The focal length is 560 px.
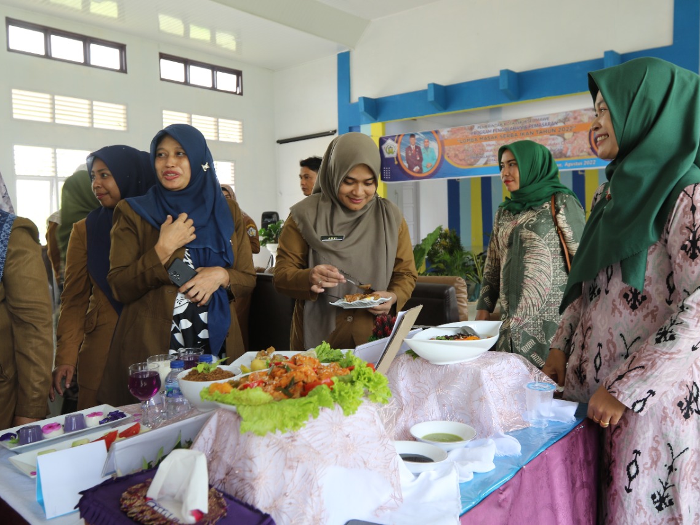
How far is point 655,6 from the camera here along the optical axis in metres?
5.29

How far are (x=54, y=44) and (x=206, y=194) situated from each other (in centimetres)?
706

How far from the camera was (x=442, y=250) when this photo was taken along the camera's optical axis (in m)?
6.90

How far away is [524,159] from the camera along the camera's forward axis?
107 inches

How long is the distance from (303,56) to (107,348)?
26.0 ft

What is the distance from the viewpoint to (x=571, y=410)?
54.5 inches

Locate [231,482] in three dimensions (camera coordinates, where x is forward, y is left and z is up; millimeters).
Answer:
(899, 188, -350)

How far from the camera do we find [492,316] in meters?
2.86

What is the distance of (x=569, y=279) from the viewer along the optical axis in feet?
5.14

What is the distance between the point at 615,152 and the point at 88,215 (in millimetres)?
1983

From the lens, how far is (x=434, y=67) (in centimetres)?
710

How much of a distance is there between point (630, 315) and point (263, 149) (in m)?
9.31

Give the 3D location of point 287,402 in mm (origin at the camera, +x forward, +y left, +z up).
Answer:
(906, 101, -226)

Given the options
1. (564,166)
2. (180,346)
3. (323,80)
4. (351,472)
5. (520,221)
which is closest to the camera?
(351,472)

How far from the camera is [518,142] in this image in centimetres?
281

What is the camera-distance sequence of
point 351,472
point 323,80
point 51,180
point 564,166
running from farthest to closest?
1. point 323,80
2. point 51,180
3. point 564,166
4. point 351,472

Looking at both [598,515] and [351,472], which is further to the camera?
[598,515]

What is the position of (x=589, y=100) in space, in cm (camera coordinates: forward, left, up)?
(593, -254, 173)

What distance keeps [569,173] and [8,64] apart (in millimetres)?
6989

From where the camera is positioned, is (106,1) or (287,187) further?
(287,187)

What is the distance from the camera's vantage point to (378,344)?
56.7 inches

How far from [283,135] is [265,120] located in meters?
0.44

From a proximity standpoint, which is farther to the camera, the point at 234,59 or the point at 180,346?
the point at 234,59
